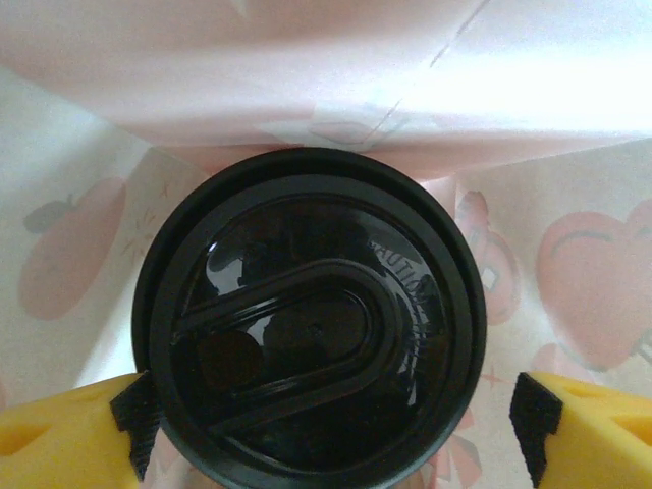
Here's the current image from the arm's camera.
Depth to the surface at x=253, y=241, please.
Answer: 10.8 centimetres
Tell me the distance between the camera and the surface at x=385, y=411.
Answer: 10.6 centimetres
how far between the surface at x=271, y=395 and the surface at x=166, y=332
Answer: 3.1 centimetres
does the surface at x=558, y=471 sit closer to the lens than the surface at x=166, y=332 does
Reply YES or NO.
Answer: YES
